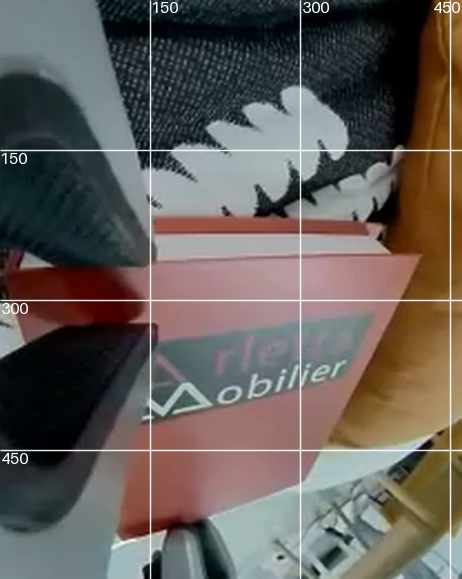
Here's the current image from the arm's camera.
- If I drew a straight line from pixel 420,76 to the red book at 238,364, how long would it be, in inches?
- 6.0 inches
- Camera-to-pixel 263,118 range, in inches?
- 4.9 inches
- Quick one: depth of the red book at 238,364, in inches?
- 5.5 inches
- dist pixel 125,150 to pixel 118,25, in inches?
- 2.0 inches
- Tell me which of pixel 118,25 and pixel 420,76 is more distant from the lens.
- pixel 420,76
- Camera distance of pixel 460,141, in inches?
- 4.4 inches
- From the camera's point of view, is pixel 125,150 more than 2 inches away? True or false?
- true
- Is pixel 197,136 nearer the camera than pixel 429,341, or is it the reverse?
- pixel 197,136
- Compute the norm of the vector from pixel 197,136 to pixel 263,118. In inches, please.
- 1.1 inches
